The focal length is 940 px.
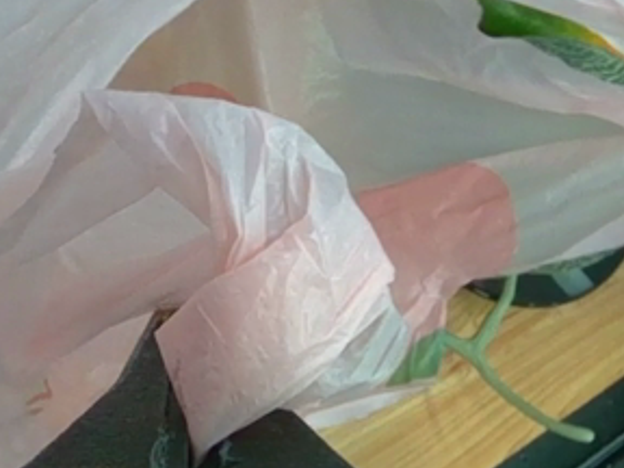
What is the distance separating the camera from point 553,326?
577 millimetres

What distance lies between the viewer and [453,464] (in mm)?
519

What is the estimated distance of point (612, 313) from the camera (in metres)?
0.605

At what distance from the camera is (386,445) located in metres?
0.498

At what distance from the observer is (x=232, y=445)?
0.091m

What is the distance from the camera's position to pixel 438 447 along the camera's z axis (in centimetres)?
51.6

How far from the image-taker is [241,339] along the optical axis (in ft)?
0.336

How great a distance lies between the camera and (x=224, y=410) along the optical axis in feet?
0.325
